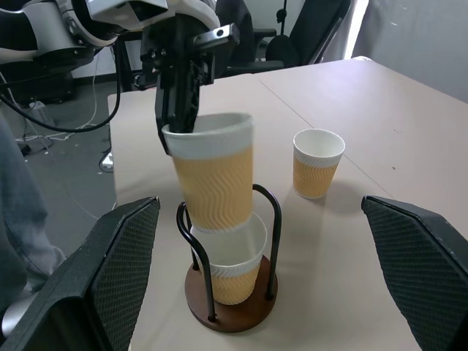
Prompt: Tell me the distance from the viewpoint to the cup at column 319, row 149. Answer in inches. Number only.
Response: 16.9

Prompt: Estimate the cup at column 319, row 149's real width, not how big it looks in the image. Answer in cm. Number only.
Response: 5.8

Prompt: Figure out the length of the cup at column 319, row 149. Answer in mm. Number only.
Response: 98

